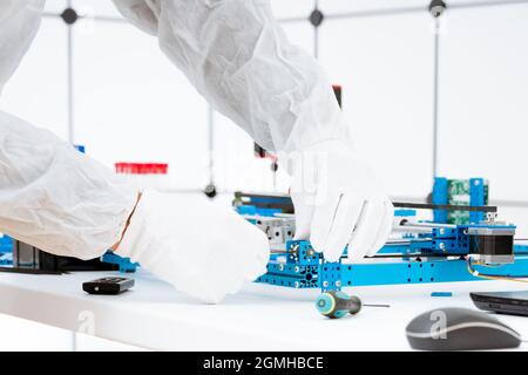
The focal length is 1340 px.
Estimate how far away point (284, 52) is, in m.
1.624
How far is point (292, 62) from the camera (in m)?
1.614
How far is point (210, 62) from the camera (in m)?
1.664
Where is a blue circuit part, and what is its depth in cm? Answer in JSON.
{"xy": [445, 198], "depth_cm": 195.9}
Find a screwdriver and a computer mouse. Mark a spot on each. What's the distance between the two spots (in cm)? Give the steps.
Screwdriver: pixel (339, 304), depth ≈ 133.6 cm
Computer mouse: pixel (460, 331), depth ≈ 118.0 cm
Gap in the image plane ≈ 9.8 cm
Depth gap = 133.6 - 118.0 = 15.6 cm
Total distance = √(gap in the image plane² + depth gap²) = √(9.8² + 15.6²) = 18.4 cm
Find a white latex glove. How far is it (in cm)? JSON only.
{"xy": [195, 245], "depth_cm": 141.6}
